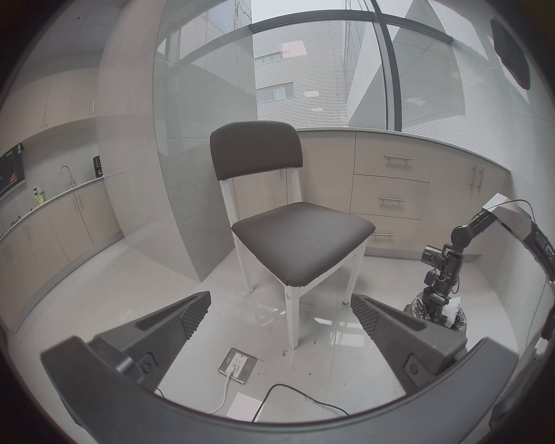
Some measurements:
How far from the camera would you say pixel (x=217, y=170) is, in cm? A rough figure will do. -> It's roughly 46 cm from the lens.
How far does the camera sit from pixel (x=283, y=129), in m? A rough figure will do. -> Roughly 0.56 m from the viewpoint.
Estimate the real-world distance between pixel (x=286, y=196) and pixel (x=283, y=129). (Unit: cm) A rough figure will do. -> Estimated: 42 cm.
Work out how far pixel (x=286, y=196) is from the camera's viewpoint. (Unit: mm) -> 904 mm from the camera.
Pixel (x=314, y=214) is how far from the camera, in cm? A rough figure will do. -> Estimated at 54 cm.
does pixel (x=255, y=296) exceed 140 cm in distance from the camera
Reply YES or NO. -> NO
